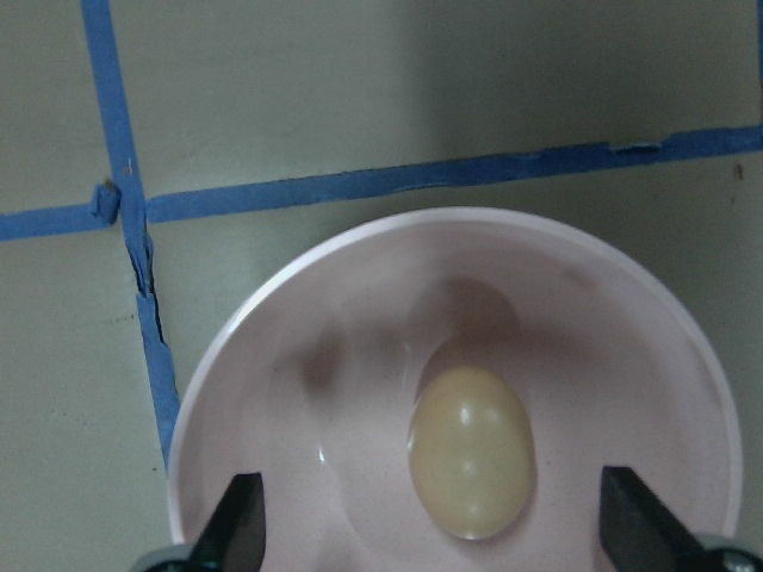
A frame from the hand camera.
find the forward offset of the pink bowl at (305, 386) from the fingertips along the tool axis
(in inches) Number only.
1.5
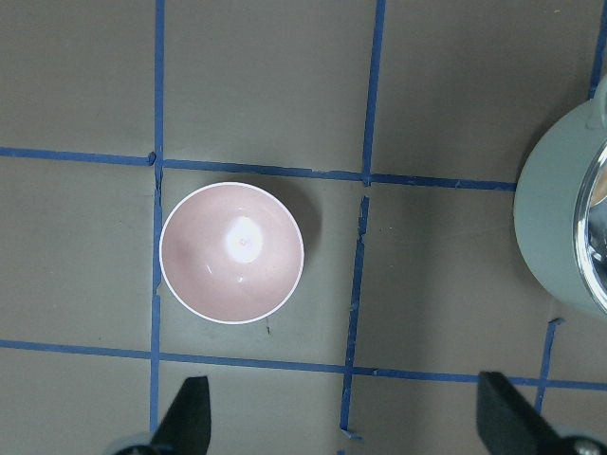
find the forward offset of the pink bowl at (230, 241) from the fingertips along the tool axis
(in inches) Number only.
14.1
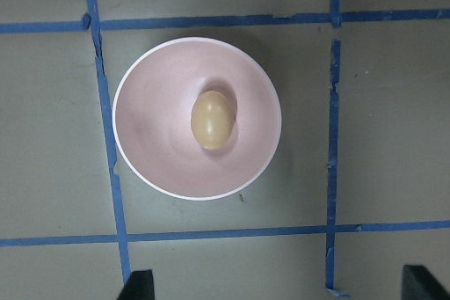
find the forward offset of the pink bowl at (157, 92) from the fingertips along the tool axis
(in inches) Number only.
10.2
